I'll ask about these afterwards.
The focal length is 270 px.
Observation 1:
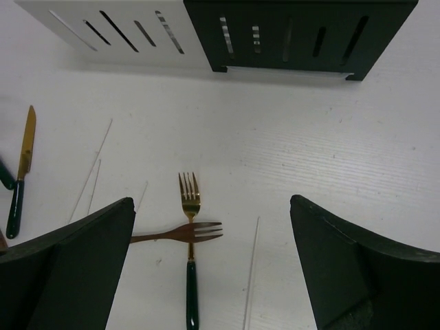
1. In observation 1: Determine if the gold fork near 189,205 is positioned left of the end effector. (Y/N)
Y
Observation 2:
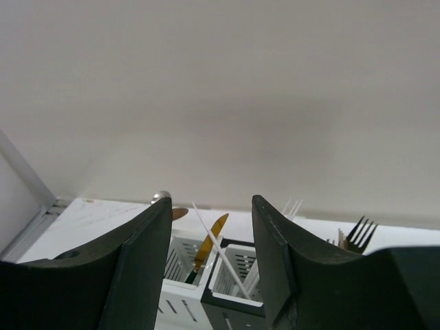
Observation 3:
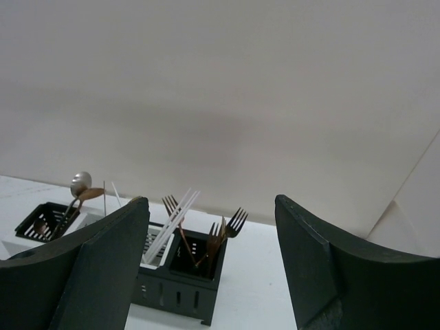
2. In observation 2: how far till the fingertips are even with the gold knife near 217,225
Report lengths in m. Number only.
0.122
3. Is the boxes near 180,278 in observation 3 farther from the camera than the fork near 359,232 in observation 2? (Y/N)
Y
